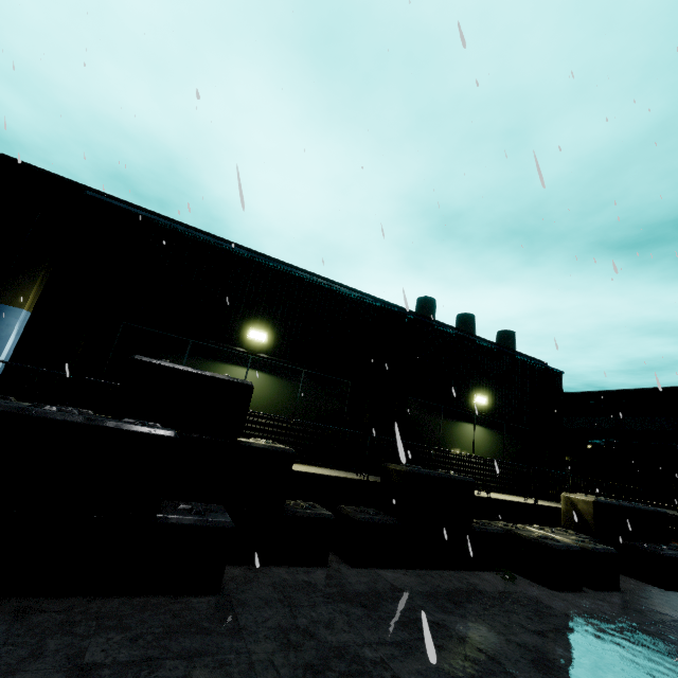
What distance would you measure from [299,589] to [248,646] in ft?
5.25

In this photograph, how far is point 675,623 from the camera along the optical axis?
6188 millimetres

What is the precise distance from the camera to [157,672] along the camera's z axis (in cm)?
281

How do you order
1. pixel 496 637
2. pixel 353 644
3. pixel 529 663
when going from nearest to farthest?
pixel 353 644 → pixel 529 663 → pixel 496 637

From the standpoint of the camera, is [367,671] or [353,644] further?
[353,644]

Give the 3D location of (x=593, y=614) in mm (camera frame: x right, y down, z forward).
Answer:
(4421, 4789, 5883)

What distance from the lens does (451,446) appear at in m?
11.2

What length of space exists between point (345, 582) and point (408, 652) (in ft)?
5.94

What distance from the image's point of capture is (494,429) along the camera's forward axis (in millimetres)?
12203

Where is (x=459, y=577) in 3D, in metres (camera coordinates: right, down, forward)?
(2.34, 4.64, 6.59)

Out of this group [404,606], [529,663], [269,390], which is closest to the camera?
[529,663]

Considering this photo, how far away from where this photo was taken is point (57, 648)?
2.88 metres

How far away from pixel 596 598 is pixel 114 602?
28.3 ft

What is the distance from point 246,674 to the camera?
2.97 metres

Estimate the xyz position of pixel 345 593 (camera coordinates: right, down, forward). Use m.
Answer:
(0.10, 3.73, 4.96)

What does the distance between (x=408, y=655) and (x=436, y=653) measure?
0.39 meters

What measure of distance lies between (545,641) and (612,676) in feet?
2.43

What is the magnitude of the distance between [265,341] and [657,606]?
1029cm

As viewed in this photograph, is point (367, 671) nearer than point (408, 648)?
Yes

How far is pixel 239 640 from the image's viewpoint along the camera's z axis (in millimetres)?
3432

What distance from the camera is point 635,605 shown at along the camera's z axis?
6816mm

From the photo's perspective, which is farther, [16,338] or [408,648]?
[16,338]

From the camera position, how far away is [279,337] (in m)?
9.20
